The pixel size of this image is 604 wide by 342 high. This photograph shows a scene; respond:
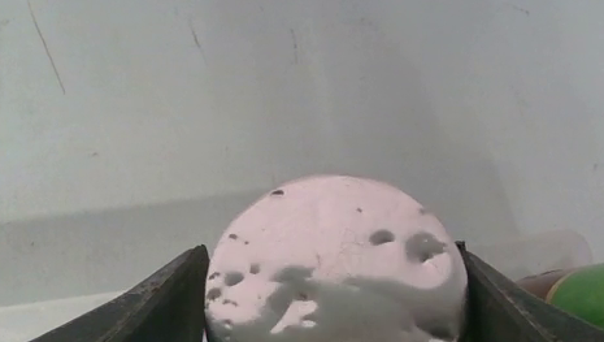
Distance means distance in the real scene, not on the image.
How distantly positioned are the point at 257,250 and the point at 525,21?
27.5cm

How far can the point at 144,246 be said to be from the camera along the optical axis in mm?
281

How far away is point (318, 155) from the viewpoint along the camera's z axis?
0.300 metres

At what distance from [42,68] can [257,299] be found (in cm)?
25.8

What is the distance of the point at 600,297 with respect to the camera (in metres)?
0.115

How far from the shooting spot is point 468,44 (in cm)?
32.6

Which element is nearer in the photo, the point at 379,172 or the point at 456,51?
the point at 379,172

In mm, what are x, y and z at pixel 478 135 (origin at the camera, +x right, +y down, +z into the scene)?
(97, -19, 304)

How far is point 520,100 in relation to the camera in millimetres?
312

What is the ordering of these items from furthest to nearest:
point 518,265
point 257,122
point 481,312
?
point 257,122 → point 518,265 → point 481,312

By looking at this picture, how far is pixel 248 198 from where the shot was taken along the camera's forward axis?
291mm

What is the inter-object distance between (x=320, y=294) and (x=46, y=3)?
0.295 meters

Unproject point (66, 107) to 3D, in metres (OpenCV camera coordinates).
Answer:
(-0.127, -0.034, 0.312)

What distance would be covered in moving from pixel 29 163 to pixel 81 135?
2.9 centimetres

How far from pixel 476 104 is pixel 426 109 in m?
0.028

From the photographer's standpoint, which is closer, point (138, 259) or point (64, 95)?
point (138, 259)

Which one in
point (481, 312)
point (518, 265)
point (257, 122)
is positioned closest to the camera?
point (481, 312)

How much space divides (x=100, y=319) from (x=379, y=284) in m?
0.055

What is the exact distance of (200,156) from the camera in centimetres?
30.0

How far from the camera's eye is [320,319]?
0.373ft

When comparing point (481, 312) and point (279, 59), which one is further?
point (279, 59)

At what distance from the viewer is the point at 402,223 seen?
0.125m

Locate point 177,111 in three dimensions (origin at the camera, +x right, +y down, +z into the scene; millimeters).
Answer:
(-67, -32, 310)
